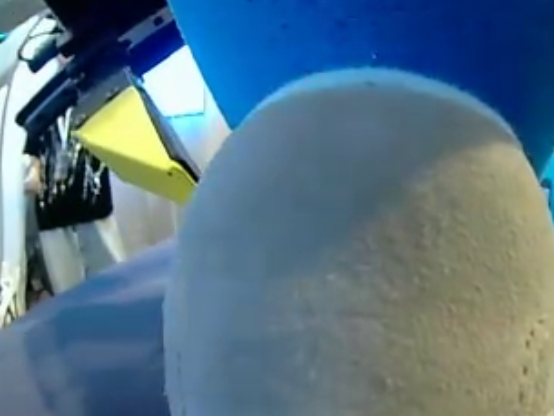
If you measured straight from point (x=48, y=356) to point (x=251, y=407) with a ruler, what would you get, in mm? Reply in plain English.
Around 266 mm, point to point.
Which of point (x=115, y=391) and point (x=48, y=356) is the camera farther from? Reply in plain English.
It's point (x=48, y=356).
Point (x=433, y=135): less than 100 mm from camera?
yes
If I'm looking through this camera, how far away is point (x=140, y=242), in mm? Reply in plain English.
It's roughly 2220 mm from the lens.
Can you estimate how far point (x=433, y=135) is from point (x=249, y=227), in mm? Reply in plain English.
roughly 30 mm
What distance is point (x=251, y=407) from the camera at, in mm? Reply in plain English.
52 mm or so.
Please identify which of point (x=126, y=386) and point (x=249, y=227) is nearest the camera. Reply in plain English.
Point (x=249, y=227).
